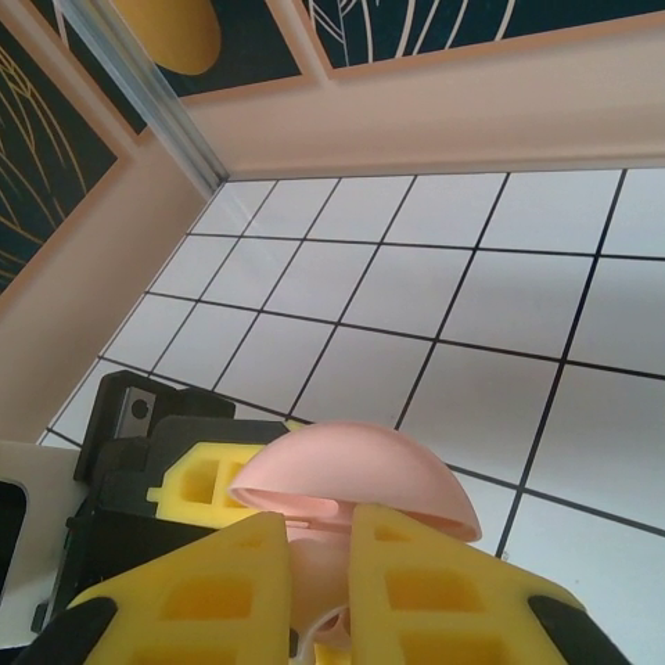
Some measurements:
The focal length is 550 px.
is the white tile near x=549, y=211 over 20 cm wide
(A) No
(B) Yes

A

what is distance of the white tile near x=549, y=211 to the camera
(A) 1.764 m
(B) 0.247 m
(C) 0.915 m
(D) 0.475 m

D

